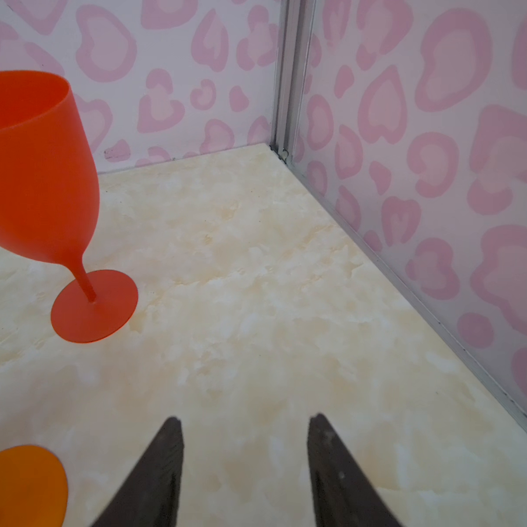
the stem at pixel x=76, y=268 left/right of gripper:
left
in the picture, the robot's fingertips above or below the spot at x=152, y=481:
above
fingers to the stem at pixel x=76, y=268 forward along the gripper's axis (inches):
5.4
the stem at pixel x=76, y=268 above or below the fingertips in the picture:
above
